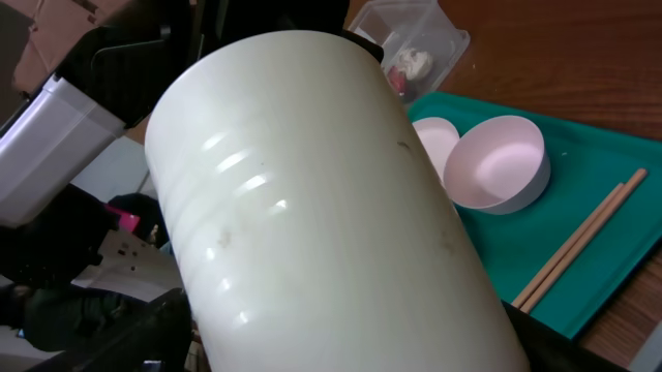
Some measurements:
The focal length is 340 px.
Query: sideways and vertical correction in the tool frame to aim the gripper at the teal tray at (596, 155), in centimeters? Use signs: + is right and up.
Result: [27.0, -4.2]
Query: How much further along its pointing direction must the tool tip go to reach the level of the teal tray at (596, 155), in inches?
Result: 9.8
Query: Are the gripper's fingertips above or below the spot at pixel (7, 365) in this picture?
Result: above
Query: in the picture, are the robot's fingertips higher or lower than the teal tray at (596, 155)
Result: lower
